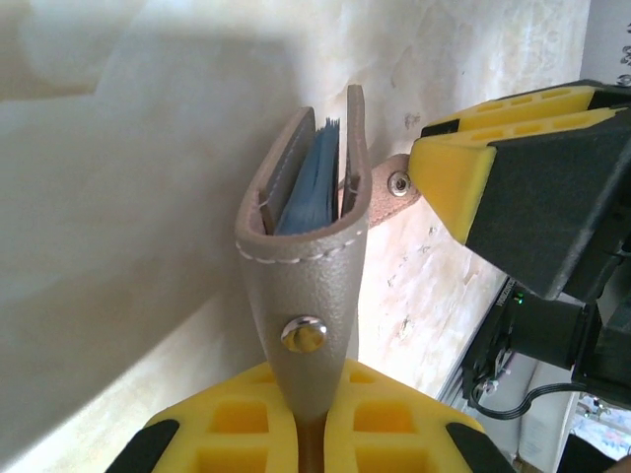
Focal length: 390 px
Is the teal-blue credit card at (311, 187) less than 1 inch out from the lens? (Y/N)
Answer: N.
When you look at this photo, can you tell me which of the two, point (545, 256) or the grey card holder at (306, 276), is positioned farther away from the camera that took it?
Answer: point (545, 256)
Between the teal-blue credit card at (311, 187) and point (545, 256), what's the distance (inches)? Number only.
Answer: 3
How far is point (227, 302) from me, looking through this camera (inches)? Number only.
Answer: 5
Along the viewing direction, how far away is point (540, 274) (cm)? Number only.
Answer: 12
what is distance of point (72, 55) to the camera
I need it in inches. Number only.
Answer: 3
